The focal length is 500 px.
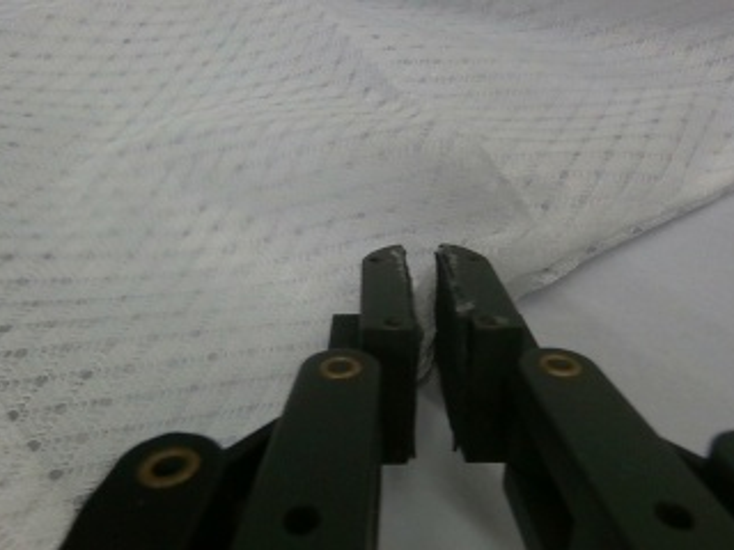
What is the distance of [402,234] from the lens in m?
0.137

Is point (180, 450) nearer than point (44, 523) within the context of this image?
Yes

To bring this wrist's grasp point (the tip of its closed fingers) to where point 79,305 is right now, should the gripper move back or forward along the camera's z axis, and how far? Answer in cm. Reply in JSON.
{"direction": "forward", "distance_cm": 2.6}

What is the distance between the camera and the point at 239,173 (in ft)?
0.506

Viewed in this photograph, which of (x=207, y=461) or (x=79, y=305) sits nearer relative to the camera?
(x=207, y=461)

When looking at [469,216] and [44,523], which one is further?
[469,216]

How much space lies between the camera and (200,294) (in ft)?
0.441

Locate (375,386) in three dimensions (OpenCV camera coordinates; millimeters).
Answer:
(1, 15, 66)

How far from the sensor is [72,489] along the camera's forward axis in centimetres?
10.1

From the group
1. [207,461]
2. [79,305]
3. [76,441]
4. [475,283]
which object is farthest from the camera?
[79,305]

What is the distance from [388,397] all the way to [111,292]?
9.7 cm

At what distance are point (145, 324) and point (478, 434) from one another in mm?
93

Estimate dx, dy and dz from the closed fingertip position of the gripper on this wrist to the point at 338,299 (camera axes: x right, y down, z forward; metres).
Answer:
(-0.021, 0.000, 0.014)

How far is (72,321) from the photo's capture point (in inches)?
5.28

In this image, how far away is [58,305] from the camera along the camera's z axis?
13.7 cm

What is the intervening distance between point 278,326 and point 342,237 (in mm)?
31

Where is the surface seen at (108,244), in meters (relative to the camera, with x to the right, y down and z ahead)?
(-0.076, -0.009, 0.151)

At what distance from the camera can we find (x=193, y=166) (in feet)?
0.527

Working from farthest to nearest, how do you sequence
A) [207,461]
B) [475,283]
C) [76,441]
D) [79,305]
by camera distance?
[79,305], [76,441], [475,283], [207,461]

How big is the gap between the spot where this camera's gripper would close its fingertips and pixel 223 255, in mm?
62

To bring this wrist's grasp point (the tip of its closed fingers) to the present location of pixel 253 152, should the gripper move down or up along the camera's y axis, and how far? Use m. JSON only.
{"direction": "up", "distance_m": 0.044}

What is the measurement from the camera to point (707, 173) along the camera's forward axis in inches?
5.34

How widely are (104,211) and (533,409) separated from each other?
146 mm

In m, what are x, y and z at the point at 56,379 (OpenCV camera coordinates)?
(-0.073, 0.025, 0.121)

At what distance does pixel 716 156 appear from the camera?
0.139 m

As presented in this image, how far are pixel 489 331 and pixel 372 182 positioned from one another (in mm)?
82

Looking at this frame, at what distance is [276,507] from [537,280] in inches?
3.69
